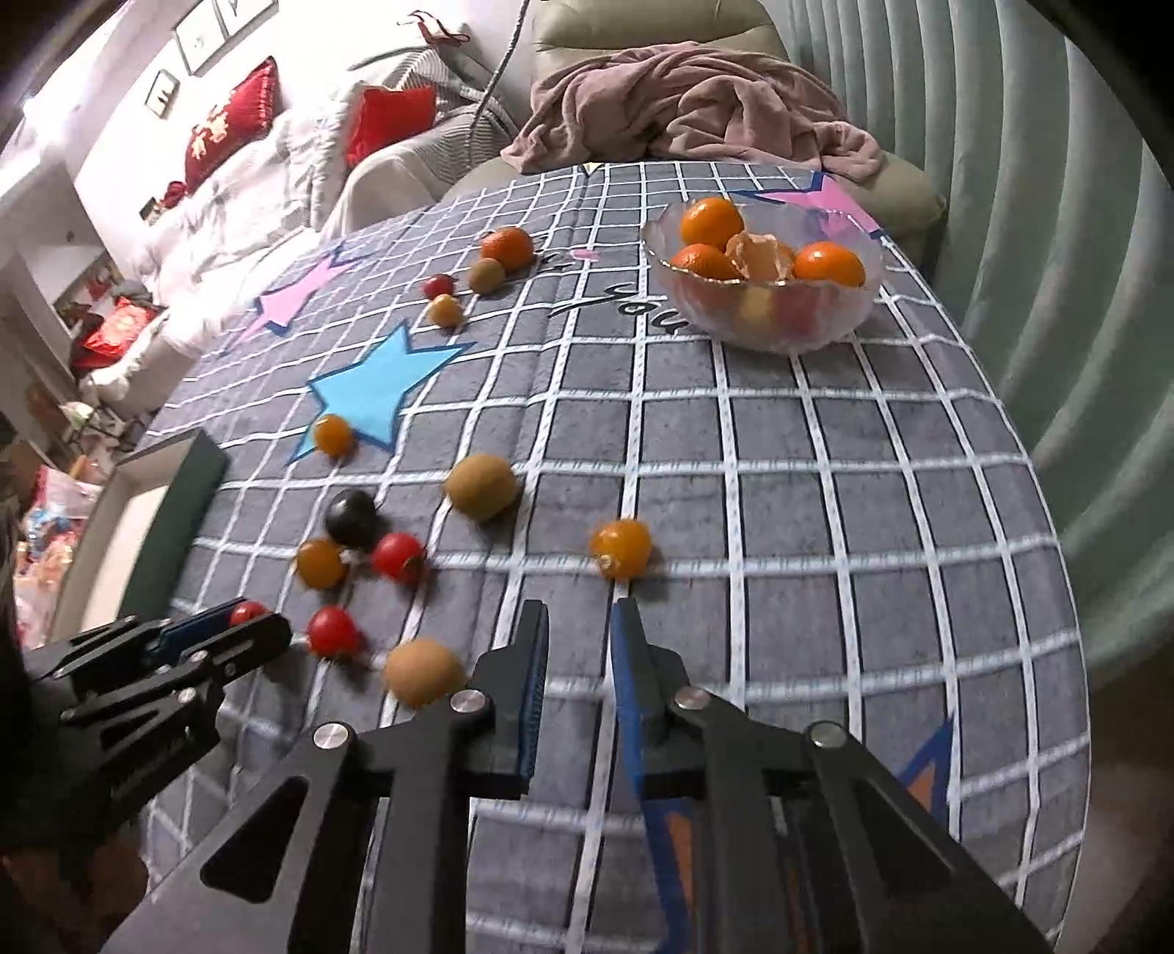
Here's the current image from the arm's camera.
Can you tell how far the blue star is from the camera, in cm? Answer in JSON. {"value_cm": 25.3}
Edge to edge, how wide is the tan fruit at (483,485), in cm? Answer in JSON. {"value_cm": 2.6}
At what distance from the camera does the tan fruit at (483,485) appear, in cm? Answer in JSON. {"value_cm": 16.4}
